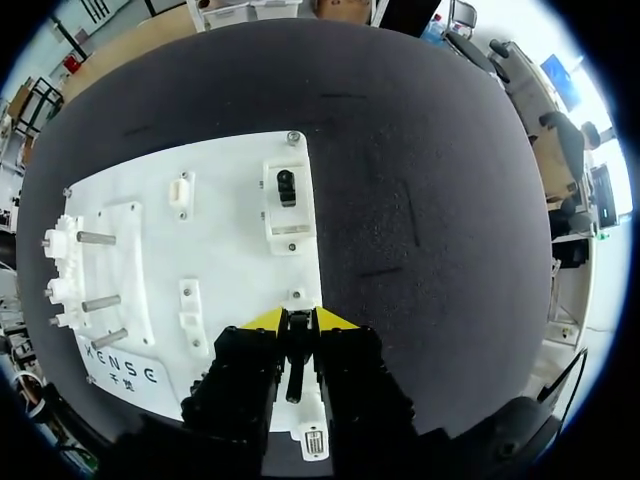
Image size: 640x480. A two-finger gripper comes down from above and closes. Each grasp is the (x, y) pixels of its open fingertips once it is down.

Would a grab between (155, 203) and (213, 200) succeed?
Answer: Yes

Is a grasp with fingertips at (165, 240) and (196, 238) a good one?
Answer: No

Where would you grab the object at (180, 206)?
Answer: [[165, 199], [201, 195]]

